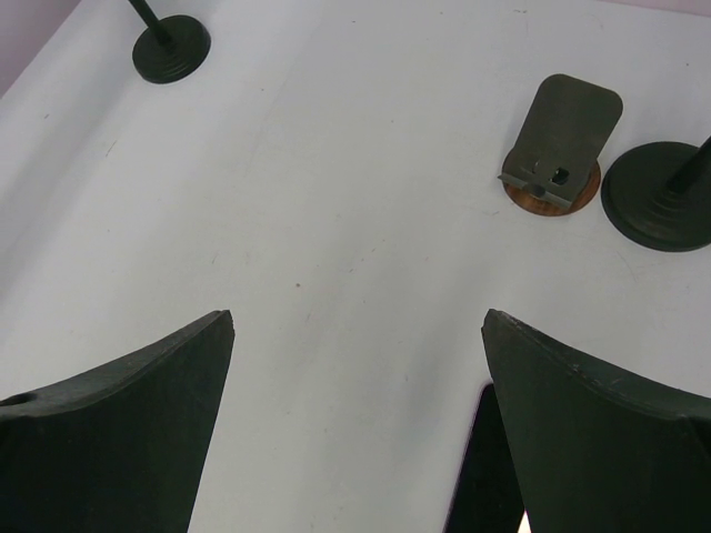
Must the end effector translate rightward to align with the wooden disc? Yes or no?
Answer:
yes
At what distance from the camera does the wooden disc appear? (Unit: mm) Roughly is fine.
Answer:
434 millimetres
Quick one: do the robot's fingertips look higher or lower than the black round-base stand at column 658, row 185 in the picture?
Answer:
lower
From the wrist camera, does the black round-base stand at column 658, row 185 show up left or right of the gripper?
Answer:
right
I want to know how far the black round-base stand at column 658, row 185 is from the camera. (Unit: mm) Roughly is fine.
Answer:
399 millimetres
